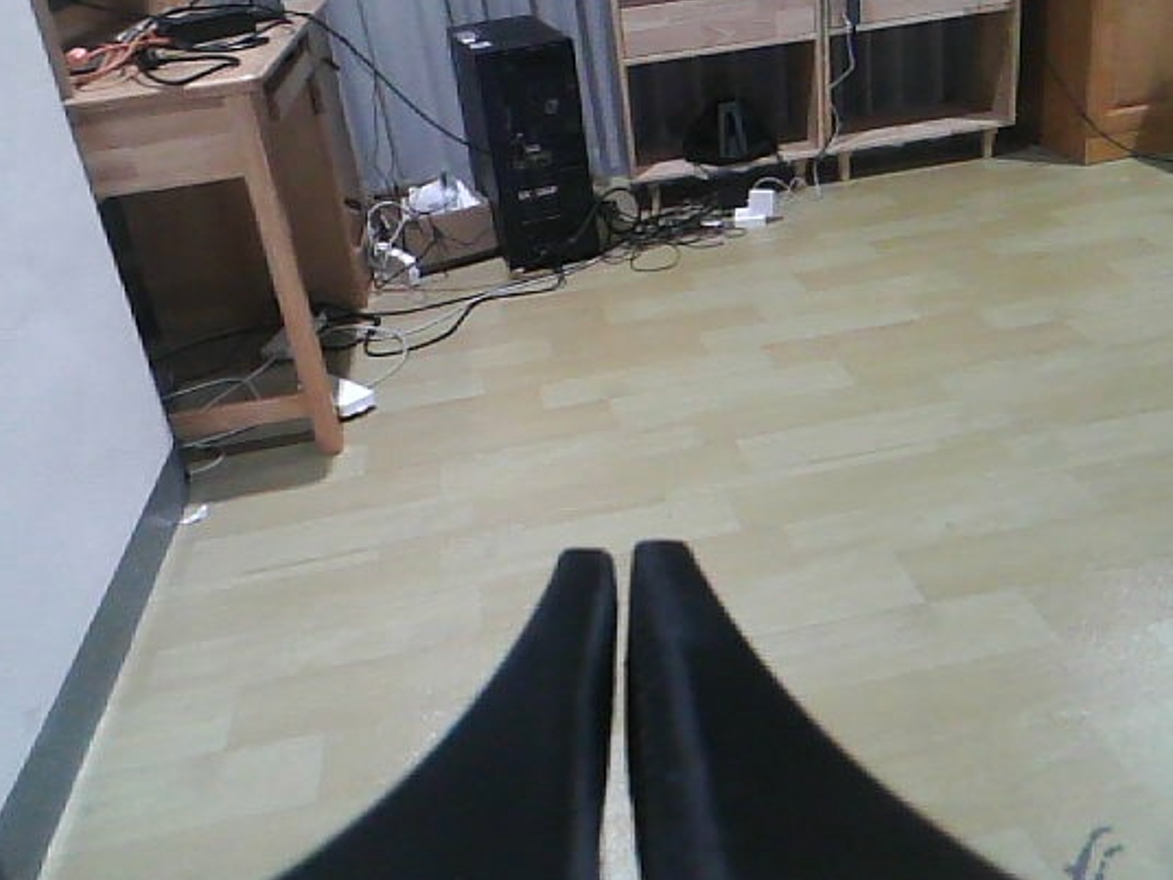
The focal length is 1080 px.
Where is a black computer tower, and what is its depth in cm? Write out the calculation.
Pixel: (513, 66)
Opposite edges: (507, 17), (548, 266)
Span in pixels = sqrt((548 - 507)^2 + (266 - 17)^2) = 252 px
True span ≈ 60.7 cm
Depth = focal length * true span / span in pixels = 1080 * 60.7 / 252 = 260.1 cm
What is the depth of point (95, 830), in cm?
122.6
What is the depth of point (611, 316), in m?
2.364
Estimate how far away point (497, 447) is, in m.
1.902
